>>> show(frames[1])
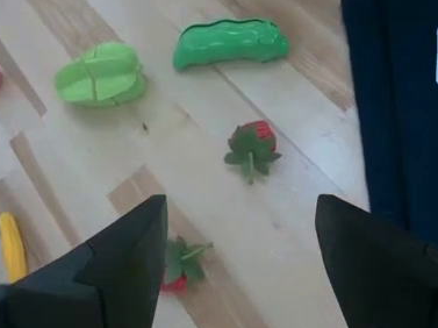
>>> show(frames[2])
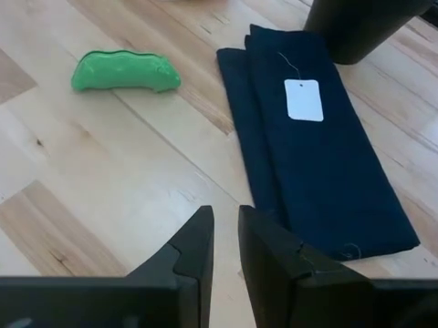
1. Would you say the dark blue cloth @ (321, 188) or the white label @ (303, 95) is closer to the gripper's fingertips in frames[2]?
dark blue cloth
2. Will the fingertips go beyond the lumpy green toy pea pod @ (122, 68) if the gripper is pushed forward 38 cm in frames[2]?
yep
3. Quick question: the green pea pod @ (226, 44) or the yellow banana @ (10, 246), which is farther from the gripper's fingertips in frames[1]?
yellow banana
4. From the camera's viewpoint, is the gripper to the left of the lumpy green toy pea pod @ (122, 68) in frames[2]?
nope
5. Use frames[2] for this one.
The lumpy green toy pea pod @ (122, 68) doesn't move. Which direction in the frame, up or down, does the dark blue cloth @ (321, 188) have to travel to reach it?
up
